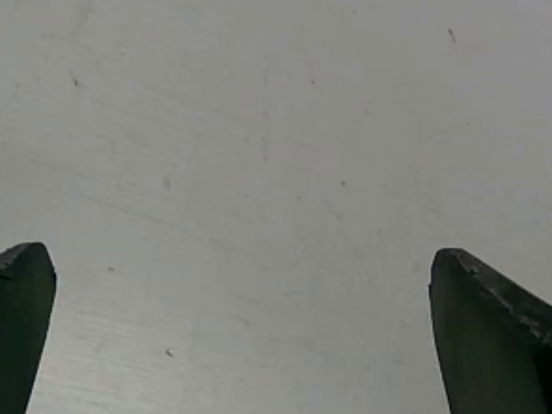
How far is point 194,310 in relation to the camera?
354mm

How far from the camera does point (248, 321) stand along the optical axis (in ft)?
1.21

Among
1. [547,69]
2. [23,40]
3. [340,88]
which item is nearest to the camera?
[23,40]

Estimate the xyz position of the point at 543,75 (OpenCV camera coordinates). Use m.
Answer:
(0.208, -0.102, 0.568)

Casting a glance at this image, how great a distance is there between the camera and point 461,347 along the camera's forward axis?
12.8 cm

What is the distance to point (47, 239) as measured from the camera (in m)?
0.32

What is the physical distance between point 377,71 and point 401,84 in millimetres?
21

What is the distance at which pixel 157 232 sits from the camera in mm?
352

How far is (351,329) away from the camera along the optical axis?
40.4cm

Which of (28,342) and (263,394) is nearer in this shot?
(28,342)

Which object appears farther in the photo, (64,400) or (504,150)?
(504,150)

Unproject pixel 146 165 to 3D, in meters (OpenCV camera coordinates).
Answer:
(-0.063, -0.021, 0.357)

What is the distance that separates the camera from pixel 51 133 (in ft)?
1.09

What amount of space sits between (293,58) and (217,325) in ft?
0.54

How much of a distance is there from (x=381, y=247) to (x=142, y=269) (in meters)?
0.15

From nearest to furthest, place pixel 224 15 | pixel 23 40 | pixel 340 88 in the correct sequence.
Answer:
pixel 23 40
pixel 224 15
pixel 340 88

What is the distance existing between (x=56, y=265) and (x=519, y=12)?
420 millimetres

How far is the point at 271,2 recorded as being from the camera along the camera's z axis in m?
0.43

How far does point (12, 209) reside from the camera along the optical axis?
12.41 inches

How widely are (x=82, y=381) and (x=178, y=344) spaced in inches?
1.91

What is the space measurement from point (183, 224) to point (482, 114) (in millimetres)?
254

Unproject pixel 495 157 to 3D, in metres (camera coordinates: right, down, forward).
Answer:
(0.152, -0.035, 0.510)

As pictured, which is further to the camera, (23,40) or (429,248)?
(429,248)
